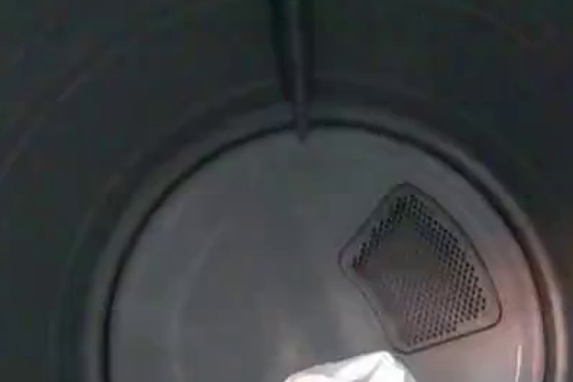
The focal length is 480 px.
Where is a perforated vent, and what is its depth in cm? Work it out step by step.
Pixel: (421, 269)
Opposite edges: (376, 208), (459, 336)
Size in the image = sqrt((459 - 376)^2 + (336 - 208)^2) = 153 px
Actual size ≈ 21.8 cm
Distance from the camera = focal length * actual size / size in the image = 480 * 21.8 / 153 = 68.4 cm
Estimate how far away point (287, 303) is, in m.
0.72
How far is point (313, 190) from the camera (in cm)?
70.8
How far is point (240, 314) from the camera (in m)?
0.71
